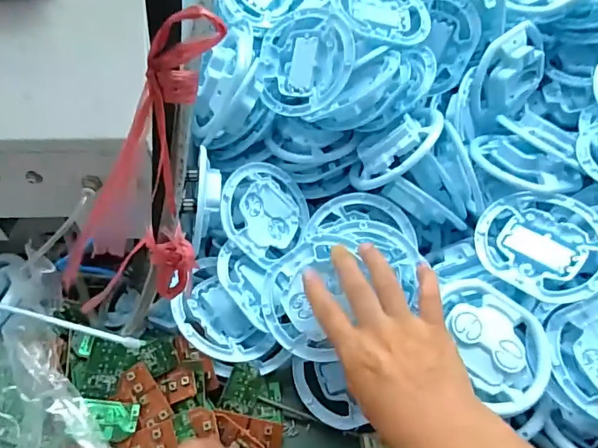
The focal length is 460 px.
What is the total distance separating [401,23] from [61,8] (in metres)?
0.319

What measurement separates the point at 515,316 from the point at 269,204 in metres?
0.238

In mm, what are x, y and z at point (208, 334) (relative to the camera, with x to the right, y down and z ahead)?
(-80, 96, 403)

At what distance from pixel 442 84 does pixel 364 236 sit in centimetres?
19.9

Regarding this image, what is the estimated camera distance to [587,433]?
1.259 feet

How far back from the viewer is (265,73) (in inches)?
18.58

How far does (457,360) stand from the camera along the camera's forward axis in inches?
12.89

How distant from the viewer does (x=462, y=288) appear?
0.405 m

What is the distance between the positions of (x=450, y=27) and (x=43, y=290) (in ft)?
1.535

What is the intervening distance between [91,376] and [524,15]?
536 mm

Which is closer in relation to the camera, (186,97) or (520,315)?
(186,97)

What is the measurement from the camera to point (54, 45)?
32.1cm

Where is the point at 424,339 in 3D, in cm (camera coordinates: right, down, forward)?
(8.5, 7.9, 32.6)

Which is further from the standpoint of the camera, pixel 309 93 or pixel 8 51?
pixel 309 93

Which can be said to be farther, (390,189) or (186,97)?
(390,189)

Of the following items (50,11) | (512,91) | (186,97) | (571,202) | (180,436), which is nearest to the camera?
(186,97)

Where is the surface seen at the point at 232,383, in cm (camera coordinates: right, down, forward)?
(-5.8, 13.7, 39.9)

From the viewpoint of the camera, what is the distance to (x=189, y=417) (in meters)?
0.376

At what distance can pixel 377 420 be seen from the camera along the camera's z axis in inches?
12.45

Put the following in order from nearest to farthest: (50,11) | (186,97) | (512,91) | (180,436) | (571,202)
(186,97) < (50,11) < (180,436) < (571,202) < (512,91)

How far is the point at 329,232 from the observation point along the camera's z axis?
415mm

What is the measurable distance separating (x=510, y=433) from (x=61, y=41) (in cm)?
39.5

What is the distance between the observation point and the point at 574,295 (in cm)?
38.1
